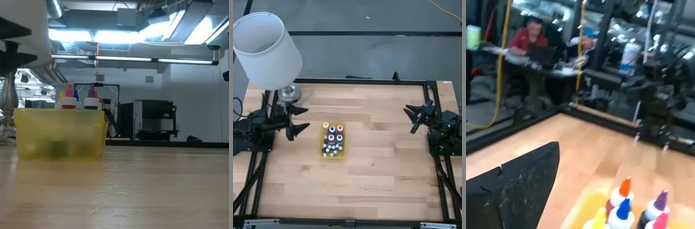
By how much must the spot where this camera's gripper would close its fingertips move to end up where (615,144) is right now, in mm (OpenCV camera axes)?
(87, 75, 550)

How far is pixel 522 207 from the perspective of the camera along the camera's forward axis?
7.6 centimetres

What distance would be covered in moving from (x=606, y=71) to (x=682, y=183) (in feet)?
2.851

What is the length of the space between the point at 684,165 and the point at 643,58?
1061mm

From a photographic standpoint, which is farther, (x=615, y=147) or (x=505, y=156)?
(x=615, y=147)

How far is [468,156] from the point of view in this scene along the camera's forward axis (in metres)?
0.462

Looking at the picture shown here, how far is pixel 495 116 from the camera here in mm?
2976

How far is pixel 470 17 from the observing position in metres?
4.152

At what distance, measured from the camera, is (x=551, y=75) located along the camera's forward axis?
225.7 cm

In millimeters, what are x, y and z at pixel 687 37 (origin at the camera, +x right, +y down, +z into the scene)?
(1492, -1092, 2687)

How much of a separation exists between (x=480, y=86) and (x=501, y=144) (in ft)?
13.062

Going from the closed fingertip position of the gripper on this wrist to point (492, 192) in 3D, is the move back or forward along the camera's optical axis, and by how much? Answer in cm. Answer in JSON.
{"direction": "back", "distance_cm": 4.4}

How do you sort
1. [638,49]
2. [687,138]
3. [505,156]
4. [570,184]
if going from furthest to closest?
[638,49], [687,138], [505,156], [570,184]

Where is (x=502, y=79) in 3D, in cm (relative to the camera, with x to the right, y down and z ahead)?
(-93.3, -42.1, 269.1)

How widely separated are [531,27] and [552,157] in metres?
3.513

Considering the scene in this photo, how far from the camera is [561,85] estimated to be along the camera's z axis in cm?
254.8

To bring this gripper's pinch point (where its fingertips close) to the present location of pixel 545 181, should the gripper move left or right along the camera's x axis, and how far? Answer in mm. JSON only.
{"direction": "left", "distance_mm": 43}

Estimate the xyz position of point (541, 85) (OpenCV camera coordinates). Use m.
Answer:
(-0.523, -0.401, 2.988)

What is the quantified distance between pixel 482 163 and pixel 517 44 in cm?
319.0

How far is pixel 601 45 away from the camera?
115.1 centimetres

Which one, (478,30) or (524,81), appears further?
(524,81)

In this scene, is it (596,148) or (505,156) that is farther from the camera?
(596,148)

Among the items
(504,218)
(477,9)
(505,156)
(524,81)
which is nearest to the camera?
(504,218)

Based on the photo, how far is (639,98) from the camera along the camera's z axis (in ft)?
1.785

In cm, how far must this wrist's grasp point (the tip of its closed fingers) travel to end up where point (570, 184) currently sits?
35.0

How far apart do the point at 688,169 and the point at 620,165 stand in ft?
0.753

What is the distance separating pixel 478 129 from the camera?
2.644 metres
